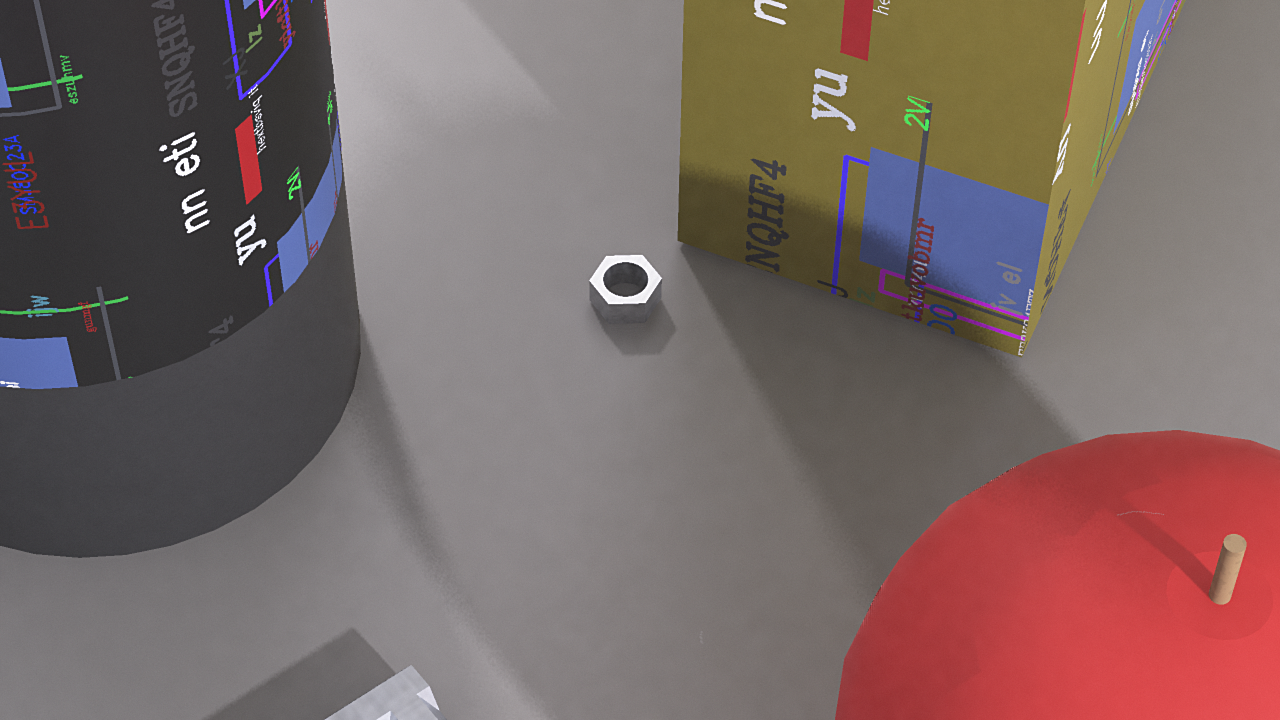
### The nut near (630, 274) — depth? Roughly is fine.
18 in

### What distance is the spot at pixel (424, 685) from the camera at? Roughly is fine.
16 in

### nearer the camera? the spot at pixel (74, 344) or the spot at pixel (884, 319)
The spot at pixel (74, 344)

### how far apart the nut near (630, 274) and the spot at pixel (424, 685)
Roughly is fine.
3 in

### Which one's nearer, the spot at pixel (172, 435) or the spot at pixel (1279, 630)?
The spot at pixel (1279, 630)

